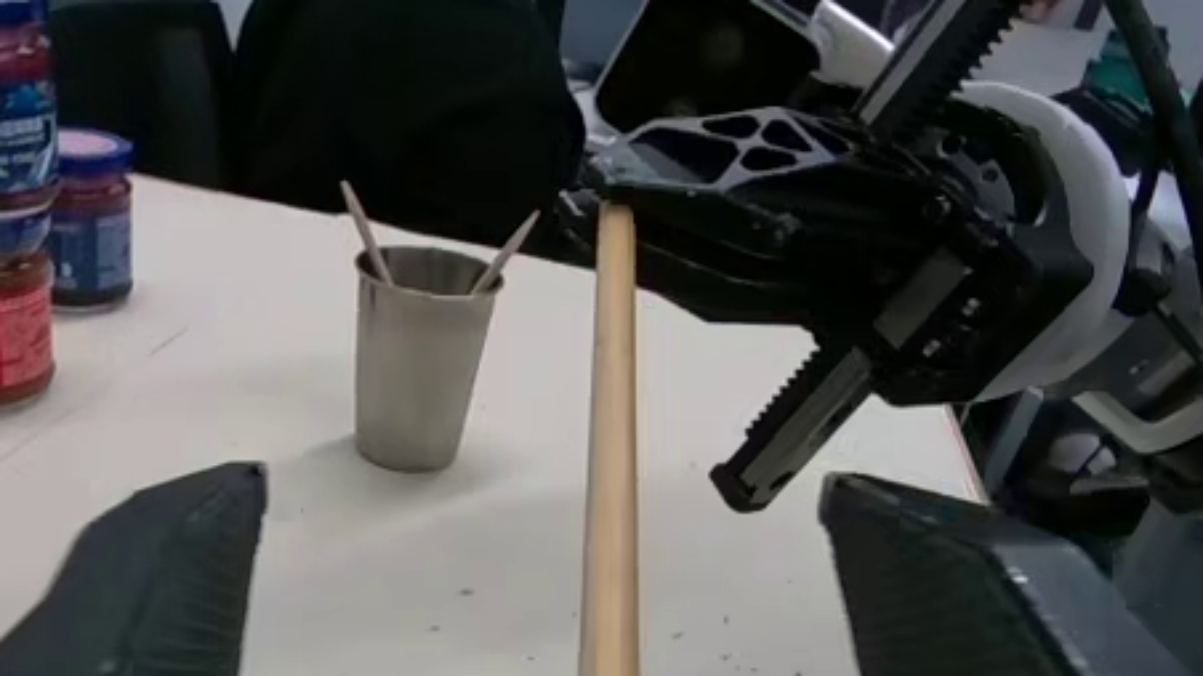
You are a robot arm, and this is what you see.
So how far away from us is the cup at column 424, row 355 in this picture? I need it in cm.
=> Around 43.6 centimetres.
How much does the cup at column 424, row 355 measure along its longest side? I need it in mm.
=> Roughly 98 millimetres at its longest.
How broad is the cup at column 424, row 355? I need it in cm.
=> Looks like 5.1 centimetres.
